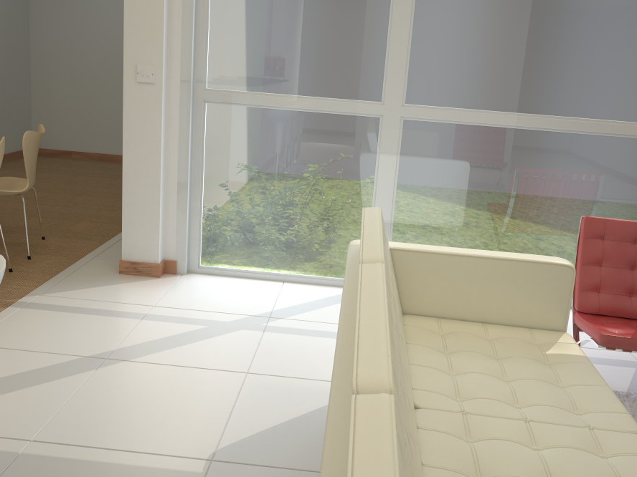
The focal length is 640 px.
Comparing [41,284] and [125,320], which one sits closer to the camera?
[125,320]

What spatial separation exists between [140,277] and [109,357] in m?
1.17

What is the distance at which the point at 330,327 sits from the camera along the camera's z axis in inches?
147

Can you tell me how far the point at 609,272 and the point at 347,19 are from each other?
2148mm

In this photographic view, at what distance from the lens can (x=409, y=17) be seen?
3.89 meters

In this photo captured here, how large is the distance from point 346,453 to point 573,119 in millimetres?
3332

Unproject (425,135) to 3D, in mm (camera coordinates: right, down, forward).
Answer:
(694, -670, 4091)

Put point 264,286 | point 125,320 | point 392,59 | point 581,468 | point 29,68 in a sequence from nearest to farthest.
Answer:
point 581,468 < point 125,320 < point 392,59 < point 264,286 < point 29,68

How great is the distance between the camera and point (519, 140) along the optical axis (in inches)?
159

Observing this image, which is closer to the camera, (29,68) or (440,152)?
(440,152)

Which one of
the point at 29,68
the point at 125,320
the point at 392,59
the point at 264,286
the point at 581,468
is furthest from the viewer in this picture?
the point at 29,68

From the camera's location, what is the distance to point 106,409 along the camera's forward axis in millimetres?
2745

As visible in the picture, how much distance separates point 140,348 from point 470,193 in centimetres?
227

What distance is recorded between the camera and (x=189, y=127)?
4134 mm

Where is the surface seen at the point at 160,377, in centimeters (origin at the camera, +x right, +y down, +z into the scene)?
(-74, 65, 304)

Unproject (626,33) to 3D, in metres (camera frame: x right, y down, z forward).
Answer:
(1.91, -1.27, 3.82)

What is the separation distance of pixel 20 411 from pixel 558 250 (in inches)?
129

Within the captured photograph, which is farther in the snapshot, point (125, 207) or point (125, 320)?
point (125, 207)

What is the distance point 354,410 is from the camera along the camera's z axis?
111 cm

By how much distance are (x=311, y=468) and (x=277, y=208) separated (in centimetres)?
214

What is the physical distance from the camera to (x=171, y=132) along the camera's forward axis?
4152 mm

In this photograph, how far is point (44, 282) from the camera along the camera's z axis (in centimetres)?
411

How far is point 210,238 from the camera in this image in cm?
439
